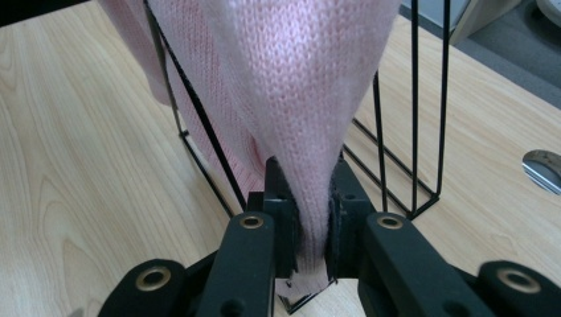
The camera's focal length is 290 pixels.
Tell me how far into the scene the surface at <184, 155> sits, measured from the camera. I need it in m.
Approximately 0.276 meters
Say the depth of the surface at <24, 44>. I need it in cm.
Approximately 36.7 centimeters
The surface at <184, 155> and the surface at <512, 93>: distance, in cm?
Approximately 36.6 centimeters
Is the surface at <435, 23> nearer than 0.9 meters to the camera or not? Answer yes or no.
No
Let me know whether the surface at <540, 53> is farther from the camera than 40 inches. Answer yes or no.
Yes
